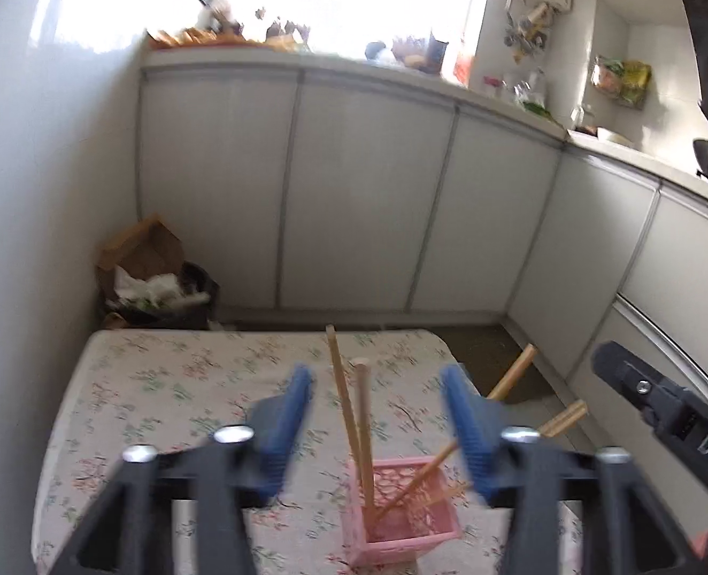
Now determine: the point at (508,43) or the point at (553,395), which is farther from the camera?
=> Looks like the point at (508,43).
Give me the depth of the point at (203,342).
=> It's roughly 0.448 m from the lens.
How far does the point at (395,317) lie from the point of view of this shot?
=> Approximately 1.046 m.
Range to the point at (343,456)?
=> It's about 0.335 m away.
